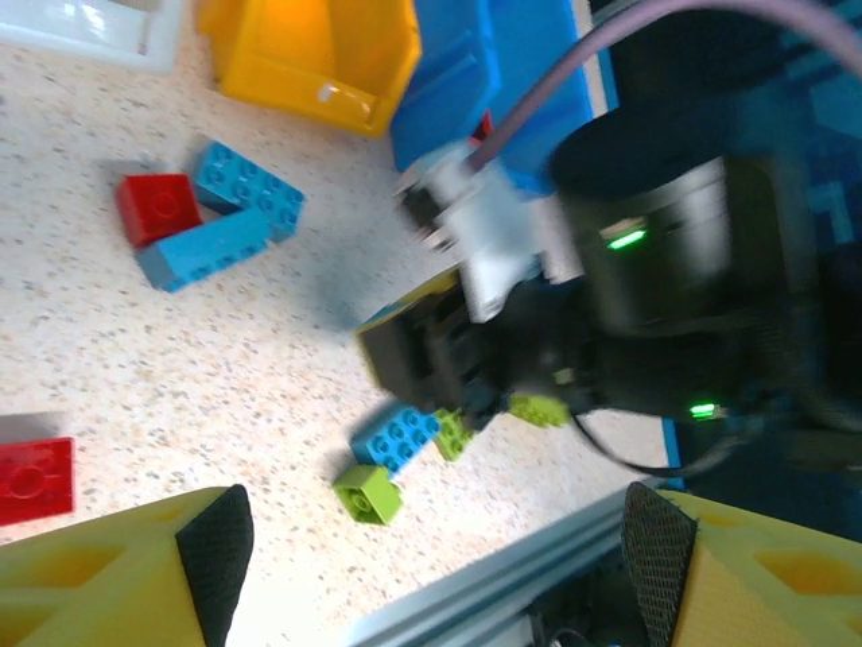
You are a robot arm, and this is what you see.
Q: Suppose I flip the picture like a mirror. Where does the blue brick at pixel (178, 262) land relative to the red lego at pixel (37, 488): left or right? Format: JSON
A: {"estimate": "left"}
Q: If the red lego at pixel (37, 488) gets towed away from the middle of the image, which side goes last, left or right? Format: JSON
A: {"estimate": "right"}
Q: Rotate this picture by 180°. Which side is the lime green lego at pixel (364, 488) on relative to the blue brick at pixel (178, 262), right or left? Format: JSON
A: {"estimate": "left"}
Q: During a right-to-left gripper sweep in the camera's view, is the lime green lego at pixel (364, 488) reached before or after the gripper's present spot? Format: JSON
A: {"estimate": "after"}
